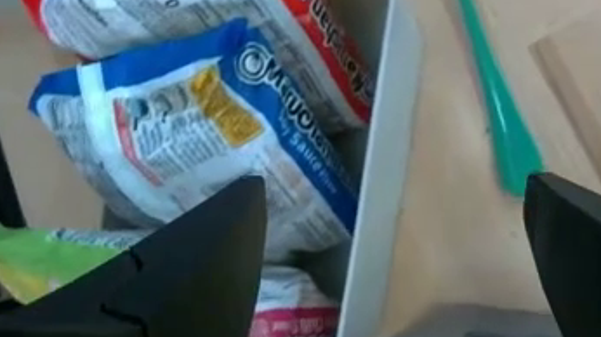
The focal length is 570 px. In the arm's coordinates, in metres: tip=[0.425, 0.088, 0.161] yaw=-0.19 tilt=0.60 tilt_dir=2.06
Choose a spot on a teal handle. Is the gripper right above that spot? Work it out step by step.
Teal handle: pixel (518, 155)
Going straight down, the gripper lands at: (520, 182)
Error right in the image ≈ -0.001 m
Error up in the image ≈ 0.012 m
Image right, in the arm's axes = (cos(yaw), sin(yaw)) = (cos(-0.19), sin(-0.19)) = (0.982, -0.189)
Image up, in the arm's axes = (-sin(yaw), cos(yaw)) = (0.189, 0.982)
Move = error right × image right + error up × image up = -0.001 × (0.982, -0.189) + 0.012 × (0.189, 0.982) = (0.001, 0.012) m
New position = tip + move = (0.425, 0.088) + (0.001, 0.012) = (0.426, 0.100) m
Length of the move = √(0.001² + 0.012²) = 0.012 m
Lined up (within 0.02 m)? 0.012 < 0.02, so yes
